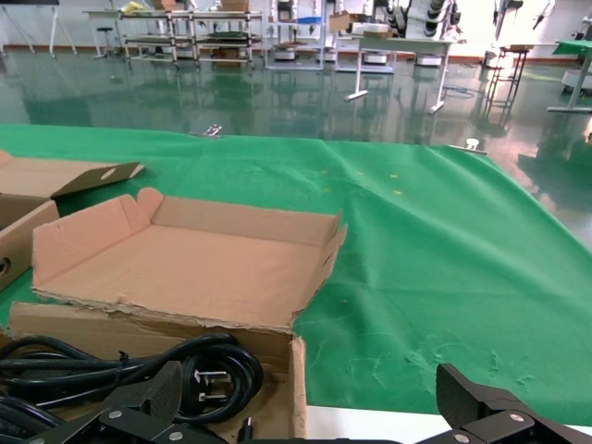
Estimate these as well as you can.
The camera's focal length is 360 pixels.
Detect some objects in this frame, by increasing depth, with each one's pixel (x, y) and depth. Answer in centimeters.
1. black power cable: [39, 373]; 25.0 cm
2. open cardboard box: [151, 273]; 34.0 cm
3. green tablecloth: [443, 257]; 40.3 cm
4. open cardboard box: [28, 186]; 43.8 cm
5. white folding table: [365, 43]; 296.7 cm
6. open cardboard box: [341, 20]; 298.6 cm
7. black stool: [522, 51]; 342.5 cm
8. metal shelf rack: [350, 44]; 435.2 cm
9. metal shelf rack: [278, 35]; 448.7 cm
10. metal shelf rack: [178, 27]; 476.6 cm

